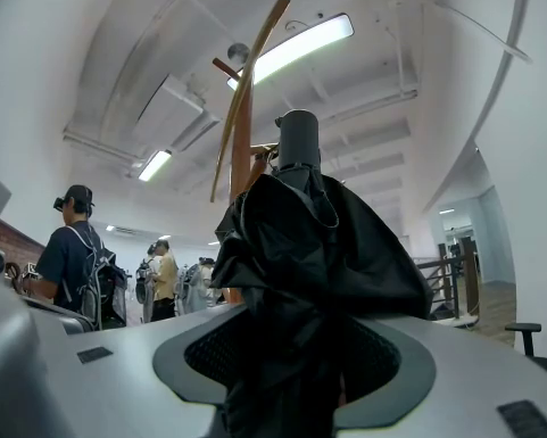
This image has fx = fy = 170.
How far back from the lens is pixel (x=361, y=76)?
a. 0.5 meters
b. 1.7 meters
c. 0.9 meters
b. 1.7 meters

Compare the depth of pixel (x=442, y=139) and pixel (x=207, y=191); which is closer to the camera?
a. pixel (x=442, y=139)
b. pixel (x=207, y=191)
a. pixel (x=442, y=139)

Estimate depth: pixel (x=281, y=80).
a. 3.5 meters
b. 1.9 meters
b. 1.9 meters

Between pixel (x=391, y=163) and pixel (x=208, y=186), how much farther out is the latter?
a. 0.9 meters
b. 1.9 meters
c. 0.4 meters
a. 0.9 meters

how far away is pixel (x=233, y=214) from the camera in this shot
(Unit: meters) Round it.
0.1 meters

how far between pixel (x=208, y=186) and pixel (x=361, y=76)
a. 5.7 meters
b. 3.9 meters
b. 3.9 meters

